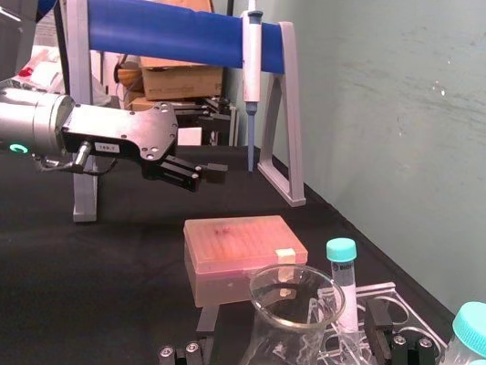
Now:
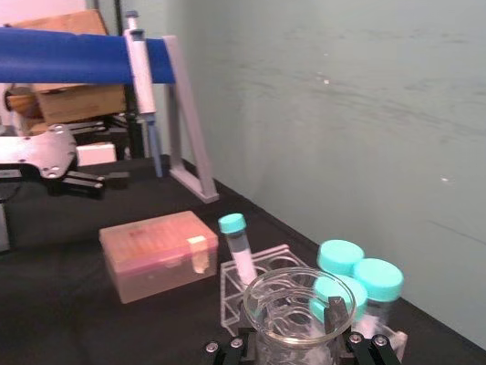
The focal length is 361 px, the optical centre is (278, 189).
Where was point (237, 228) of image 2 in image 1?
[347, 258]
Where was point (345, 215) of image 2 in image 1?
[436, 245]
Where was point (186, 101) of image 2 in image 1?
[290, 95]
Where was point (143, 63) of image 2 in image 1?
[255, 48]
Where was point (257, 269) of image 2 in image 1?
[358, 308]
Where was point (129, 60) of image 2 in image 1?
[242, 43]
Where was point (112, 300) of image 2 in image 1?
[185, 300]
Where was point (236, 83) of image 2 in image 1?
[336, 82]
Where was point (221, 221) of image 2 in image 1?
[328, 245]
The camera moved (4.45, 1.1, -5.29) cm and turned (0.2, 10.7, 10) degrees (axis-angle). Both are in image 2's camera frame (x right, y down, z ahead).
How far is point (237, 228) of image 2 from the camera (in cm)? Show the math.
In image 1: (347, 258)
Lens distortion: small
With the camera's turn undone = (347, 258) rotated by (-0.2, -10.7, -10) degrees = (290, 251)
Disparity in x = 290 - 237 = 53 px
Pixels from centre = 290 - 278 = 12 px
Depth = (focal length * move right - pixels from centre * move ahead) / disparity = (361 * 4.45 - 12 * (-5.29)) / 53 = (1606.45 - (-63.48)) / 53 = 1669.93 / 53 = 31.5 cm
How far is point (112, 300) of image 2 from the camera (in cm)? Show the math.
In image 1: (185, 300)
Lens distortion: small
With the camera's turn undone = (185, 300) rotated by (-0.2, -10.7, -10) degrees = (132, 330)
Disparity in y = 330 - 300 = 30 px
Pixels from centre = 330 - 189 = 141 px
Depth = (focal length * move down - pixels from centre * move ahead) / disparity = (361 * 1.1 - 141 * (-5.29)) / 30 = (397.1 - (-745.89)) / 30 = 1142.99 / 30 = 38.1 cm
